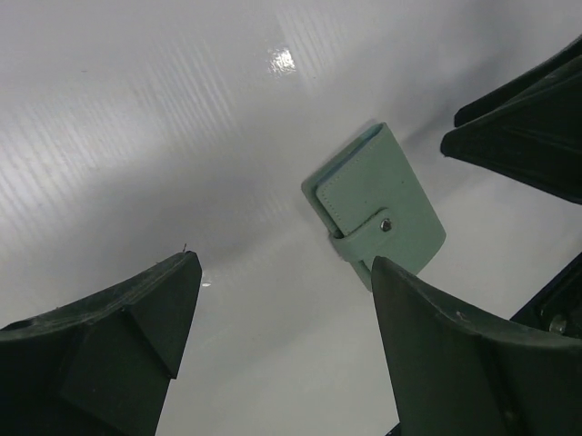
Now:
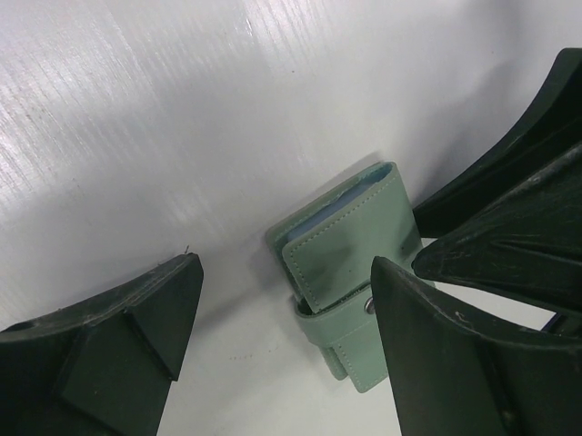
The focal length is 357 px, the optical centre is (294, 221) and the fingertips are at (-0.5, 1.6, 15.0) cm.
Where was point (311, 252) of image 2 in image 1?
[337, 191]
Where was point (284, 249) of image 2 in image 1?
[317, 191]
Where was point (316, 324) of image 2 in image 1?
[348, 244]
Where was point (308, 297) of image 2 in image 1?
[339, 224]
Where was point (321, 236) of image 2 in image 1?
[341, 179]
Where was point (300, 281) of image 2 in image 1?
[331, 212]
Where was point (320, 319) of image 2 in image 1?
[350, 239]
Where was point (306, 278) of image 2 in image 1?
[335, 209]
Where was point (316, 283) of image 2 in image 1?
[344, 213]
